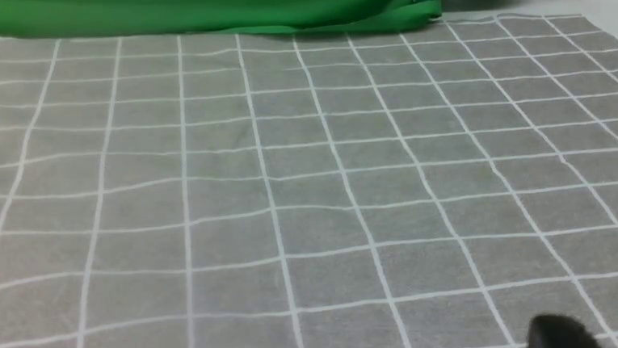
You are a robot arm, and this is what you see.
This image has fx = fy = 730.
Operator: Has pixel (305, 149) got more than 20 centimeters of space between it and the camera? Answer yes or no.
Robot: yes
Operator: Measure how far pixel (6, 262) and pixel (46, 306) are from each other. (in cm) Tell me briefly.
Robot: Best guess: 4.3 centimeters.
Operator: How much distance separates the camera from pixel (220, 35)? (in cm) Answer in a sentence.
Robot: The depth is 61.5 centimeters.
Operator: What's the distance between pixel (305, 149) and pixel (329, 248)? (in cm) Tell me briefly.
Robot: Just about 10.0 centimeters.
Operator: Pixel (490, 83) and pixel (6, 262): which of them is farther from the lens? Answer in a sentence.
Robot: Pixel (490, 83) is the farther one.
Operator: Work out how far pixel (361, 263) is from the camera's viewpoint. (in cm) Tell me briefly.
Robot: About 36.6 centimeters from the camera.
Operator: Camera distance of pixel (329, 248)? (in cm) Answer in a sentence.
Robot: It's about 37.7 centimeters away.
Operator: Less than 40 centimeters between the lens and pixel (46, 306)? Answer yes or no.
Robot: yes
